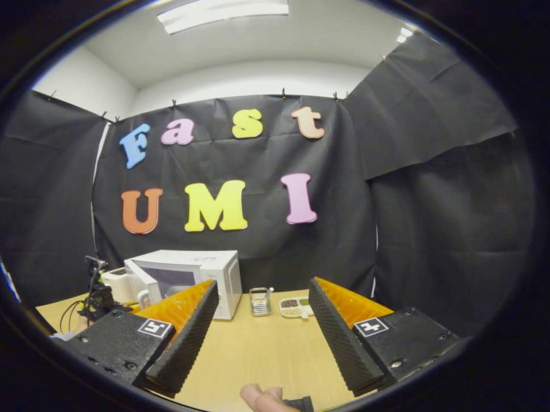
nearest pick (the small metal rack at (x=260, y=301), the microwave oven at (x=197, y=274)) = The microwave oven
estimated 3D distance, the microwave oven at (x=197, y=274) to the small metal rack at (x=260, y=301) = 27 cm
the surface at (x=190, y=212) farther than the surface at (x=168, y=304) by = 85 cm
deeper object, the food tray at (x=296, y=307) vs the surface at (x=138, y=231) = The surface at (x=138, y=231)
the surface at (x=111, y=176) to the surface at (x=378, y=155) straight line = 171 cm
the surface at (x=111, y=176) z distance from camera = 87 cm
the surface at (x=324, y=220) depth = 99 cm
